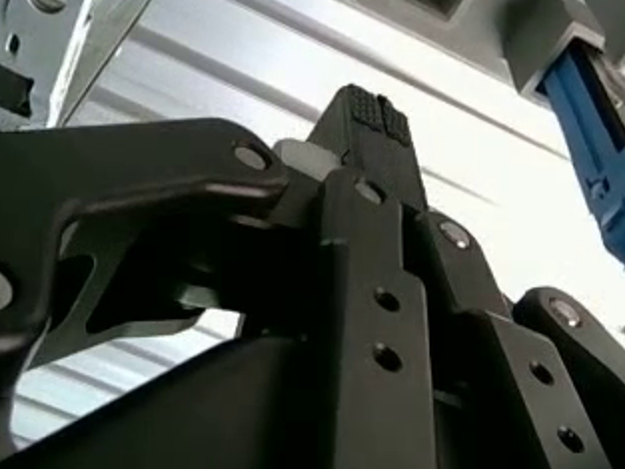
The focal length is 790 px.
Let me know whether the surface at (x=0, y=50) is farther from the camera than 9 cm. yes
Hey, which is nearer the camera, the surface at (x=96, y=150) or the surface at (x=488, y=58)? the surface at (x=96, y=150)
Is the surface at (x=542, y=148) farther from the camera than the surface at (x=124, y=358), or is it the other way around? the surface at (x=124, y=358)
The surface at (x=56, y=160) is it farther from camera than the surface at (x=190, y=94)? no
